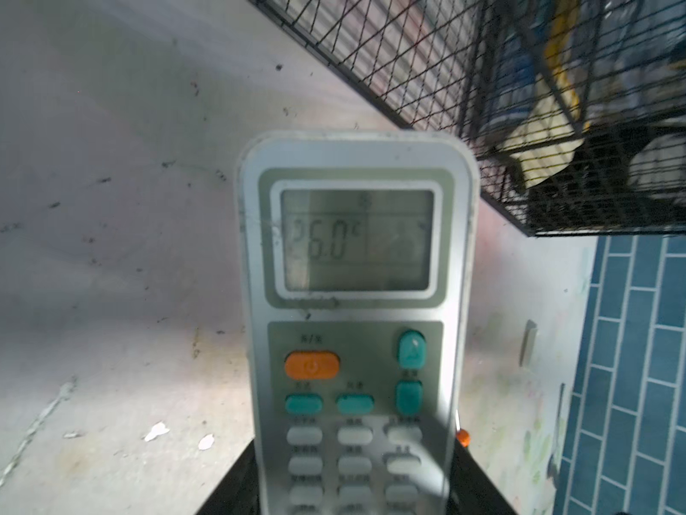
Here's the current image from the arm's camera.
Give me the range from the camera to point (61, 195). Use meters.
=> Its depth is about 0.110 meters.
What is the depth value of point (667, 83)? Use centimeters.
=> Roughly 18.1 centimeters.
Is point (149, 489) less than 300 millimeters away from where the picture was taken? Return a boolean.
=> true
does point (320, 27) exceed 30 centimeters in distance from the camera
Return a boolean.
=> false
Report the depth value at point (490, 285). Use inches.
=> Its depth is about 11.9 inches.
